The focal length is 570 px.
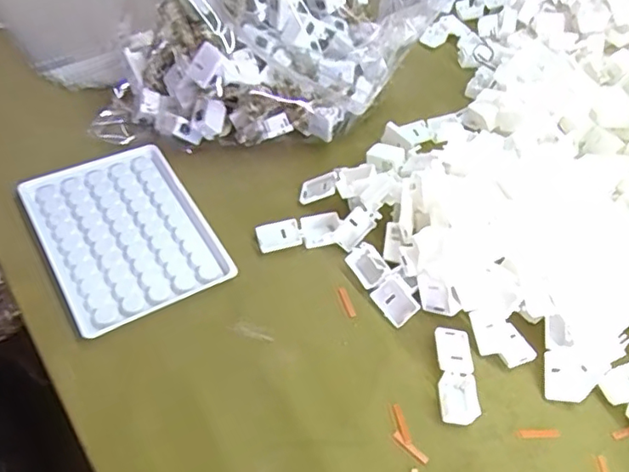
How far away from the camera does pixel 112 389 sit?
30.4 centimetres

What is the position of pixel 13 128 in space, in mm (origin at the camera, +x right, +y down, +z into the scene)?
(-226, -80, 432)

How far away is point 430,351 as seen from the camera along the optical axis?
13.14 inches

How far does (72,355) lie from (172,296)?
62mm

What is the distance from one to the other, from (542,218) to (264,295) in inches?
7.51

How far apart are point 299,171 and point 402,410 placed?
0.614 feet

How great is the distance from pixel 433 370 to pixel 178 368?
5.63 inches

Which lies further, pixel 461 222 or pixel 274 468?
pixel 461 222

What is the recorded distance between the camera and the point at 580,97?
1.522ft

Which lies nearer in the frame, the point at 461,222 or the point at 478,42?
the point at 461,222

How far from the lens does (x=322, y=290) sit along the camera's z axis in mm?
354

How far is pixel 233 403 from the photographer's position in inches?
11.97

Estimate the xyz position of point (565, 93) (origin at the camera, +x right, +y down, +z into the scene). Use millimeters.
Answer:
(207, -118, 468)

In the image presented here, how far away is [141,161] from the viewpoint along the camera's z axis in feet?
1.318

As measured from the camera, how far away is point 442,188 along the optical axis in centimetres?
36.6

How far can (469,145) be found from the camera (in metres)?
0.401

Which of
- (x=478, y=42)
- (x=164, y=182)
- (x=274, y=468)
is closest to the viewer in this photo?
(x=274, y=468)

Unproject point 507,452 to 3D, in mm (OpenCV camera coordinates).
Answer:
(103, 116, 304)

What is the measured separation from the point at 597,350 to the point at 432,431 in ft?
0.380

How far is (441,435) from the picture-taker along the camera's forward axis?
0.305m

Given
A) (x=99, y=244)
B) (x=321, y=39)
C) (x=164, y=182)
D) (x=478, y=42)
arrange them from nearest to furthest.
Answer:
(x=99, y=244), (x=164, y=182), (x=321, y=39), (x=478, y=42)

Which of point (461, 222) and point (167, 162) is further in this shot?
point (167, 162)

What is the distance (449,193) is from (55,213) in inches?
9.91
